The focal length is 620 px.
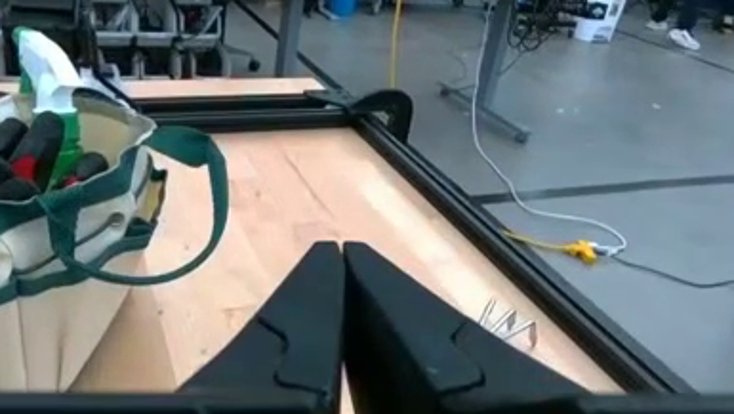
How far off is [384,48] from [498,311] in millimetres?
3944

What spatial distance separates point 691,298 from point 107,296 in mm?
2235

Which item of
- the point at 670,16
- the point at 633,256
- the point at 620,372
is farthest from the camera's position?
the point at 670,16

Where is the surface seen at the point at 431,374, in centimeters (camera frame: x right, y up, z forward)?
(0.6, -1.7, 6.4)

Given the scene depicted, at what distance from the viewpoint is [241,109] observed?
0.771 meters

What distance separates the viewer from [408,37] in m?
4.689

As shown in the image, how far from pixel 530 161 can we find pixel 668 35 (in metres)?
3.775

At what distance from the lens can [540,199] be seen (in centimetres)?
267.0

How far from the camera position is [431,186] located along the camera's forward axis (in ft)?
2.201

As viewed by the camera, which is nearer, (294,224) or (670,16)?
(294,224)

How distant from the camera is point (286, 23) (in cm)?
260.9

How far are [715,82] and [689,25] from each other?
149.7 centimetres

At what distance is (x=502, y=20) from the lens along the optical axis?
120.48 inches

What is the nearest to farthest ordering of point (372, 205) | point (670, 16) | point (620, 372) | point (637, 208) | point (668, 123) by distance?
1. point (620, 372)
2. point (372, 205)
3. point (637, 208)
4. point (668, 123)
5. point (670, 16)

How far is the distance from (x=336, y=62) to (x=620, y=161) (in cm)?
171.5

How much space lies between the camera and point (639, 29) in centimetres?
601.3

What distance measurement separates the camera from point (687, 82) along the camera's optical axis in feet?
15.272

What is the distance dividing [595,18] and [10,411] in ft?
18.288

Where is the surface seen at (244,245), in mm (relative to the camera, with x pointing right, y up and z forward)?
(-109, -34, 539)

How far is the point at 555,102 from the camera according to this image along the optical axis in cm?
383.1

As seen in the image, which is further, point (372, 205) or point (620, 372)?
point (372, 205)

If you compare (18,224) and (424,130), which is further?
(424,130)

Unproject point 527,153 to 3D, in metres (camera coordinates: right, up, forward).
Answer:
(0.749, 0.262, 3.072)
